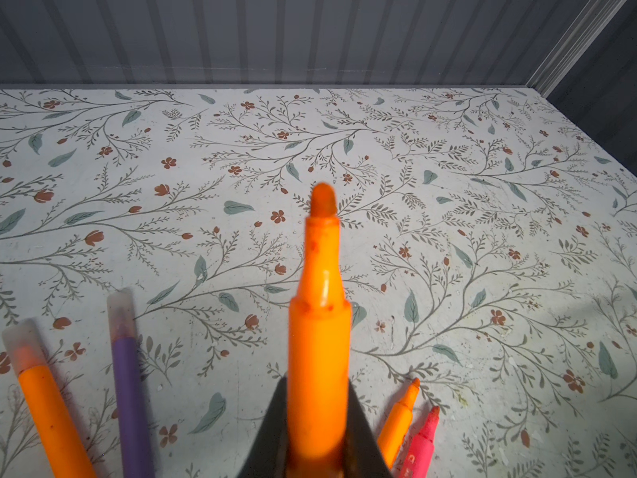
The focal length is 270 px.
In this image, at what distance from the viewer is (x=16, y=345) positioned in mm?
178

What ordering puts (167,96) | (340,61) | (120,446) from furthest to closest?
(340,61), (167,96), (120,446)

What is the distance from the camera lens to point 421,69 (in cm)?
52.6

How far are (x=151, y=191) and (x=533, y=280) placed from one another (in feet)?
1.402

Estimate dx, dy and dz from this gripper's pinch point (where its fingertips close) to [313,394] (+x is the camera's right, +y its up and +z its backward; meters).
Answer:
(0.002, 0.018, 0.034)

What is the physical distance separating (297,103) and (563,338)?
422mm

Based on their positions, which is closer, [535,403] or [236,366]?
[236,366]

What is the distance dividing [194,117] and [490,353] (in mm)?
424

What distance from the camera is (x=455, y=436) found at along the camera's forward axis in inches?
8.26

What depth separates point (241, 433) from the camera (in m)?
0.186

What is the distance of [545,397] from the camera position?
0.779 ft

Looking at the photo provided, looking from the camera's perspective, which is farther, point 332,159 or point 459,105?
point 459,105

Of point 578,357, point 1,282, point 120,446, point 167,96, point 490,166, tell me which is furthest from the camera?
point 490,166

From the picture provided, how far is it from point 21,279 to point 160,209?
11.6 cm

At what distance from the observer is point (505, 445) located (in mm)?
212

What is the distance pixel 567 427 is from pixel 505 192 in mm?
261

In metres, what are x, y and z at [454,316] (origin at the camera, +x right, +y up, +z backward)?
(0.132, -0.070, -0.264)

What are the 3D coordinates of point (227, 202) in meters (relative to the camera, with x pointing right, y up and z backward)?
(-0.100, 0.037, -0.291)

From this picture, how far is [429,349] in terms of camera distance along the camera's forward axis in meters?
0.243

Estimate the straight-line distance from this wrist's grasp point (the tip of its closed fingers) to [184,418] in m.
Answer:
0.145

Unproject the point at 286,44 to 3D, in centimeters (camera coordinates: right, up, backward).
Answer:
(-5.0, 28.8, -42.4)

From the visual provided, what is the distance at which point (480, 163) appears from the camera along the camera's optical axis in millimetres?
406

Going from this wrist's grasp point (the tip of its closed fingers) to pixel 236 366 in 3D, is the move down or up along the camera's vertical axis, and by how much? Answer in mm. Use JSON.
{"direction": "down", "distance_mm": 42}

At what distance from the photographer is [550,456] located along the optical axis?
0.213 metres

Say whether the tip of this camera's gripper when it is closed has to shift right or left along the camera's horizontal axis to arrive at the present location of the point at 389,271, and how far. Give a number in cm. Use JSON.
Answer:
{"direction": "right", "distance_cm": 7.6}

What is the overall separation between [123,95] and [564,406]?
1.912 ft

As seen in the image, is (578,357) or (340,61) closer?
(578,357)
